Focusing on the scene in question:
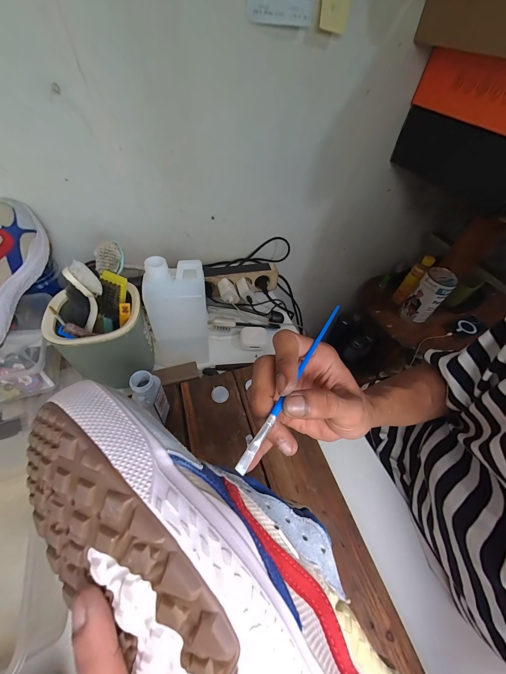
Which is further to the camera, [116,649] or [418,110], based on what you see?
[418,110]

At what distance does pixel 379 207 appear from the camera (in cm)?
80.1

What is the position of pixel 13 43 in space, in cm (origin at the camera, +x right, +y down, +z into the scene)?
(-30.9, -37.7, 33.9)

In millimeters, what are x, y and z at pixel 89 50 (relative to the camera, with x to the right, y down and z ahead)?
(-235, -410, 377)

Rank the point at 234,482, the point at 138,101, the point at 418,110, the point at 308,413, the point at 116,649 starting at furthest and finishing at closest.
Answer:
the point at 418,110
the point at 138,101
the point at 308,413
the point at 234,482
the point at 116,649

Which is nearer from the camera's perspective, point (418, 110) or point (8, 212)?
point (8, 212)

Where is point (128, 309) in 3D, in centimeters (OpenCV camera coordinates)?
(-17.3, -3.8, 36.6)

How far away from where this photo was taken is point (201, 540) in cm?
9.7

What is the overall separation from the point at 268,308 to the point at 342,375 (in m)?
0.415

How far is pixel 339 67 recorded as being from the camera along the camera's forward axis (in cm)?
52.9

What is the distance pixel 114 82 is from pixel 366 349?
1.123 meters

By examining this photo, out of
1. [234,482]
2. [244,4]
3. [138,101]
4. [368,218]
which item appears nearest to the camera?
[234,482]

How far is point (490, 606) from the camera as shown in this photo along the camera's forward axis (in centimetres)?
22.7

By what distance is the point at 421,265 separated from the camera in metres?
0.819

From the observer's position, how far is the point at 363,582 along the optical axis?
29.5cm

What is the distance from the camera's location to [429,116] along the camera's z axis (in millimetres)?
553

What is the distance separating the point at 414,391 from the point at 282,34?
23.40 inches

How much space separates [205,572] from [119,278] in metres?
0.376

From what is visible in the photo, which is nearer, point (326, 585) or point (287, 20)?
point (326, 585)

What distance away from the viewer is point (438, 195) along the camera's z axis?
74.6 centimetres

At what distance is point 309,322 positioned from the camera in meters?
1.103

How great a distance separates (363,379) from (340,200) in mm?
800

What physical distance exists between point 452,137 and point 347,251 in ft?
1.345
